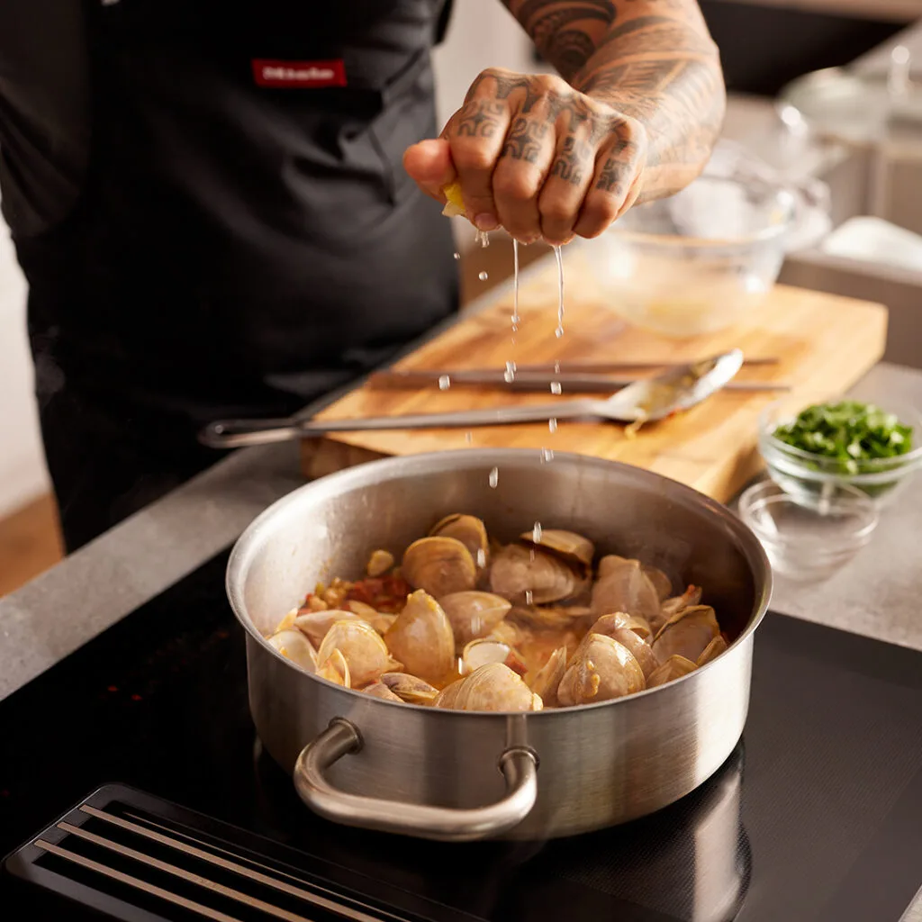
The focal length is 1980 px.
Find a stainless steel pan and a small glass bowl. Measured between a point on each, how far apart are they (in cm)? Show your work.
Stainless steel pan: at (496, 749), depth: about 86.5 cm
Small glass bowl: at (809, 528), depth: about 116.2 cm
Difference in the image plane: about 20.7 cm
Depth difference = 116.2 - 86.5 = 29.7 cm
Straight-line distance = sqrt(difference in the image plane^2 + depth difference^2) = sqrt(20.7^2 + 29.7^2) = 36.2 cm
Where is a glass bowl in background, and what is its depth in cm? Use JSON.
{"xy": [696, 255], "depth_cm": 132.6}
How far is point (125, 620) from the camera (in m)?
1.070
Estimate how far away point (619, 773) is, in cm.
89.1
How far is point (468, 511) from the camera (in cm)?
110.1
